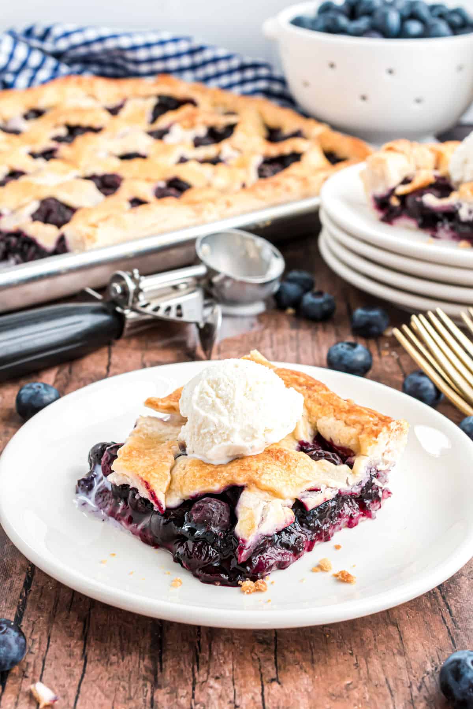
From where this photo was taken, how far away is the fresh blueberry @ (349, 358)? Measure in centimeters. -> 50.5 centimeters
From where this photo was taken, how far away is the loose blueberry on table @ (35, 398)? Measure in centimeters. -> 47.4 centimeters
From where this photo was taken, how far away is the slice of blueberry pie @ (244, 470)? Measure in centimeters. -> 38.7 centimeters
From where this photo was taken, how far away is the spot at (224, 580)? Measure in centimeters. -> 37.4 centimeters
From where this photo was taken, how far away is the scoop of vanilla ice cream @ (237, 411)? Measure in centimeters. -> 39.1 centimeters
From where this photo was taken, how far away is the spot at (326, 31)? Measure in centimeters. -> 71.0 centimeters
